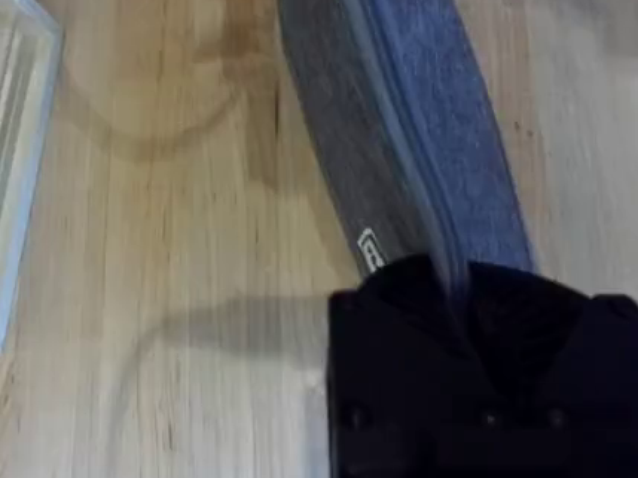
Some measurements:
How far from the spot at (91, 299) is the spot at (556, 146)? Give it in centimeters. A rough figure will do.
~25 cm

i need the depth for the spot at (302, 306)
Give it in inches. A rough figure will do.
~11 in

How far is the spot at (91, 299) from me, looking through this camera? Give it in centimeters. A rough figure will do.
~28 cm

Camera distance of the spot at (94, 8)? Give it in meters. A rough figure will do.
~0.32 m

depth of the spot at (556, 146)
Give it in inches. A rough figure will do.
~11 in

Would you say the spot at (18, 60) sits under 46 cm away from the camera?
Yes

